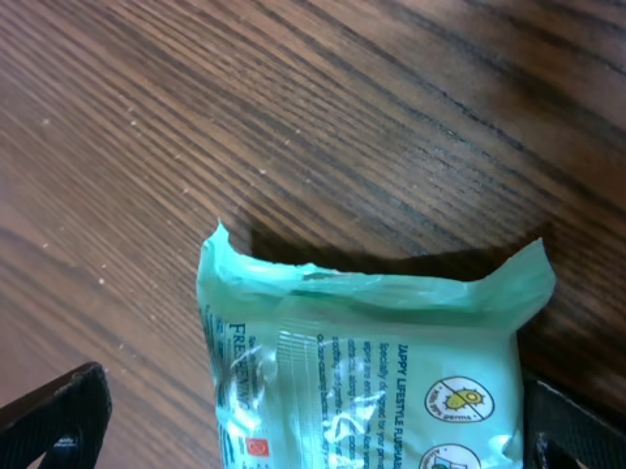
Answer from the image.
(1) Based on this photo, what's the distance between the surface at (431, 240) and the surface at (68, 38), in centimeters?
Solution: around 12.3 centimeters
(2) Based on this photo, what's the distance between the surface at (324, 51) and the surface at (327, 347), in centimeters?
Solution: around 6.4 centimeters
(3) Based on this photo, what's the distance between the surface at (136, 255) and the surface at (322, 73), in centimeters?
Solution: around 8.9 centimeters
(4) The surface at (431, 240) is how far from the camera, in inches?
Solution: around 3.7 inches
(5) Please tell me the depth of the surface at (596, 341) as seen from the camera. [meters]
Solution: around 0.085 meters
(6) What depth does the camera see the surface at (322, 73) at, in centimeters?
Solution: around 9.5 centimeters
